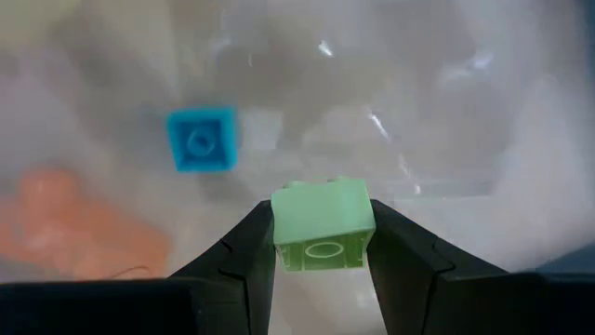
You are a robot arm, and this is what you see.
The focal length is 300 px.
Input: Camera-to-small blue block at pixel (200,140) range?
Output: about 6.5 inches
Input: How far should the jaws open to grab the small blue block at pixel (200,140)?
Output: about 1.4 inches
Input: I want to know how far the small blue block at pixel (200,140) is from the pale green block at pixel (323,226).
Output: about 4.0 inches
